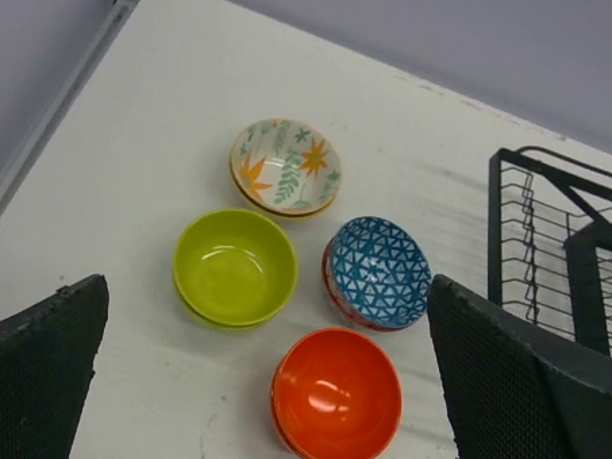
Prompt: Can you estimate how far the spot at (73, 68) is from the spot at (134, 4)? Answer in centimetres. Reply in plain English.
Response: In the real scene, the spot at (134, 4) and the spot at (73, 68) are separated by 14cm, point to point.

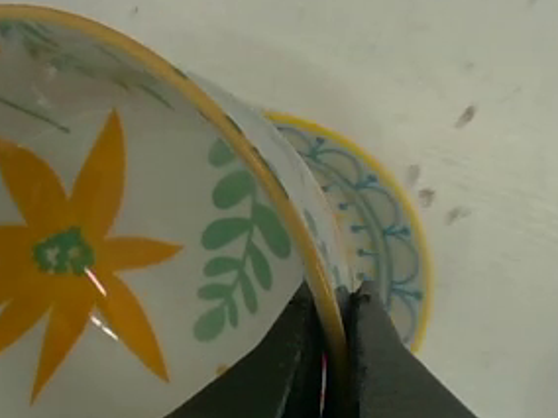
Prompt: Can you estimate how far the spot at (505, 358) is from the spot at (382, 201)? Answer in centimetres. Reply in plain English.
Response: In the real scene, the spot at (382, 201) and the spot at (505, 358) are separated by 9cm, point to point.

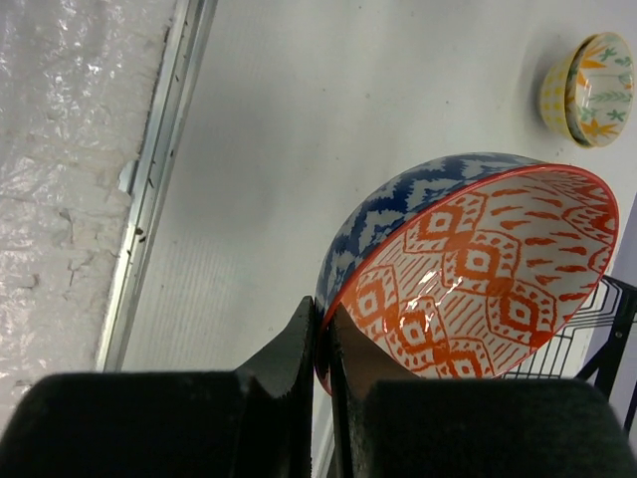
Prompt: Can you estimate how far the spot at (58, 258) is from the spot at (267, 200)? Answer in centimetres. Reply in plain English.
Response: In the real scene, the spot at (267, 200) and the spot at (58, 258) are separated by 15cm, point to point.

